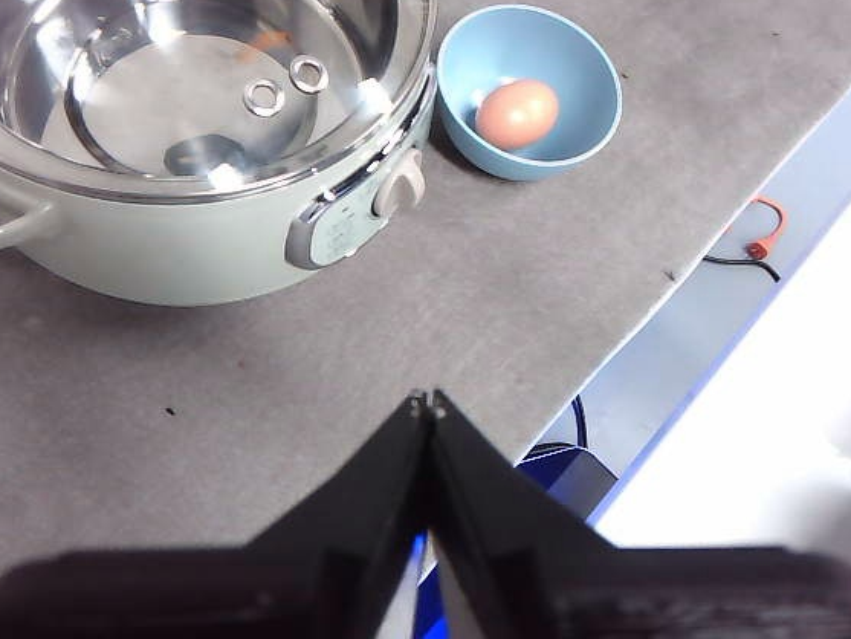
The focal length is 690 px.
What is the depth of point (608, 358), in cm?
42.6
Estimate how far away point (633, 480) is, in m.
0.40
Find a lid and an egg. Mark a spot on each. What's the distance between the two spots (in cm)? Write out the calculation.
Lid: pixel (104, 80), depth ≈ 39.6 cm
Egg: pixel (518, 112), depth ≈ 42.9 cm
Difference across the image ≈ 24.0 cm
Depth difference = 42.9 − 39.6 = 3.3 cm
Straight-line distance = √(difference across the image² + depth difference²) = √(24.0² + 3.3²) = 24.2 cm
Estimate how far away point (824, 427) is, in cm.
42.9
